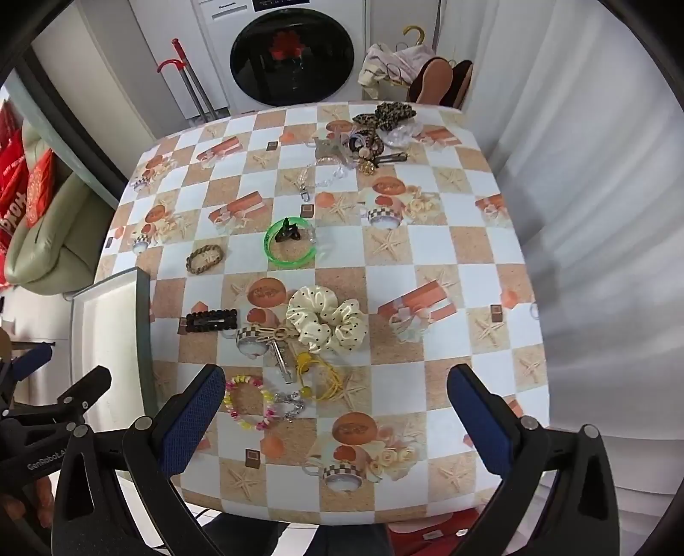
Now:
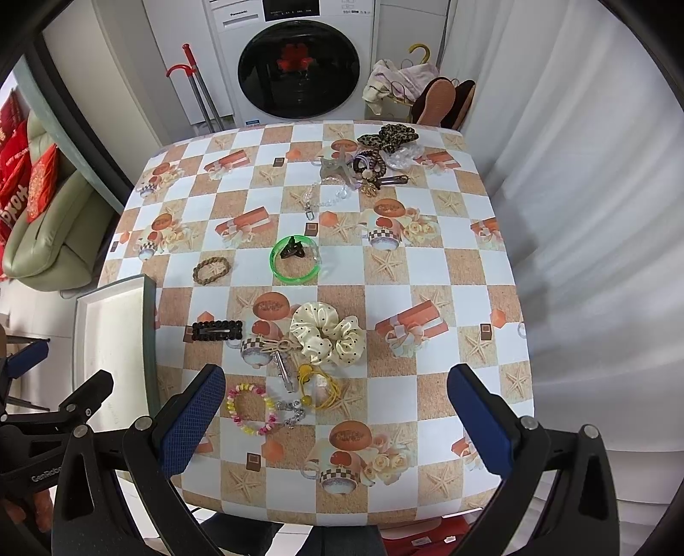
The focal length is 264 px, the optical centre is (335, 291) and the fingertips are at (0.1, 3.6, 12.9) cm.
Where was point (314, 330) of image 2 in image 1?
[311, 316]
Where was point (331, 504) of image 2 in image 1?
[336, 502]
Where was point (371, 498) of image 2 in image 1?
[378, 495]
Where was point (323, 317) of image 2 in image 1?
[321, 301]
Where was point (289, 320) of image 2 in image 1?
[285, 306]
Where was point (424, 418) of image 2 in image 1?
[433, 407]
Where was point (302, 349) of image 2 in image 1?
[299, 336]
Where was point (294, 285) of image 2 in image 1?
[290, 269]
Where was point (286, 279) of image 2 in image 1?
[281, 263]
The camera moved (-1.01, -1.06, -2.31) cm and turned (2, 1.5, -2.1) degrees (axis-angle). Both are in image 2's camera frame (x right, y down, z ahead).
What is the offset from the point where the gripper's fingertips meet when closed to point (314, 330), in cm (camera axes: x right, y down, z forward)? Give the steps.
In image 1: (311, 316)
Lens distortion: small
Corrected for the turn = (311, 316) rotated by (-2, -1.5, 2.1) degrees = (303, 324)
Shift in x = 303 - 314 = -11 px
Pixels from centre = 303 - 335 = -32 px
Depth = (focal length * move right - pixels from centre * move ahead) / shift = (264 * (-1.01) - (-32) * (-2.31)) / (-11) = (-266.64 - 73.92) / (-11) = -340.56 / (-11) = 31.0 cm
Right of the camera = (x - centre x) * depth / focal length = (314 - 335) * 31.0 / 264 = -2.5 cm
Down from the camera = (y - centre y) * depth / focal length = (330 - 291) * 31.0 / 264 = 4.6 cm
From the fingertips = (right, down, depth) - fingertips = (-2.5, 4.6, 31.0) - (0.1, 3.6, 12.9) = (-2.6, 1.0, 18.1) cm
Would closing now pinch that exact spot? no
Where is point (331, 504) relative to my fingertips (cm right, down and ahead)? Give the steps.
In image 1: (336, 502)
Lens distortion: too large to triangulate
Depth by eye: about 25.7 cm
Right of the camera: about -0.4 cm
Down from the camera: about 27.3 cm
From the fingertips = (right, down, depth) - fingertips = (-0.4, 27.3, 25.7) - (0.1, 3.6, 12.9) = (-0.5, 23.7, 12.8) cm
Would closing now pinch that exact spot? no
